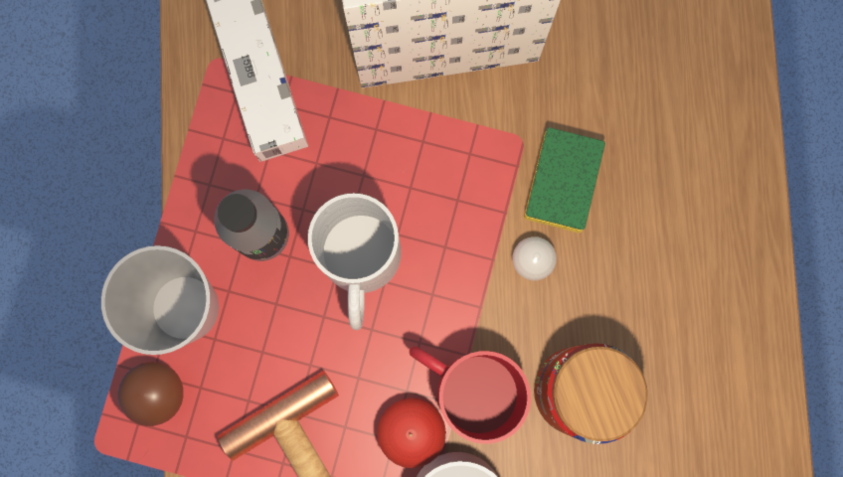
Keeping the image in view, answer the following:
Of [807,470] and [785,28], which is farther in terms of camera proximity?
[785,28]

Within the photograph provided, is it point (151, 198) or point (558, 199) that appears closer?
point (558, 199)

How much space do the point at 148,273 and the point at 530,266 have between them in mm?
337

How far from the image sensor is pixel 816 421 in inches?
70.89

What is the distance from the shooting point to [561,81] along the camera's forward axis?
978 millimetres

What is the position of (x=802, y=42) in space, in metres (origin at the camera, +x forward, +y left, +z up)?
(1.890, -0.700, 0.360)

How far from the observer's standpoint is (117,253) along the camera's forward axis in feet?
6.052

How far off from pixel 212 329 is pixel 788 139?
1284 millimetres

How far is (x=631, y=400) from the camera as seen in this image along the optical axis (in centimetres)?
80.9

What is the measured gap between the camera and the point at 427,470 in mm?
858

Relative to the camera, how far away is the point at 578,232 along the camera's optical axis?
3.126 feet

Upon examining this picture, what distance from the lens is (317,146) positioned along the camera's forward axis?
0.970m

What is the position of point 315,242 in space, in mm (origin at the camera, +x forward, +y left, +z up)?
(883, 91, -4)

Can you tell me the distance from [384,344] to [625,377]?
23.7 centimetres

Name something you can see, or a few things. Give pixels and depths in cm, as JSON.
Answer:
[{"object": "jar", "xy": [591, 393], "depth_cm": 81.0}, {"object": "ball", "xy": [534, 258], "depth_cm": 91.6}]

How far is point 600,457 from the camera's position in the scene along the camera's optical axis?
93.2cm

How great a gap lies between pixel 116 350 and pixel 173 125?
0.952 m

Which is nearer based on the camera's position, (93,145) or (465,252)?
(465,252)
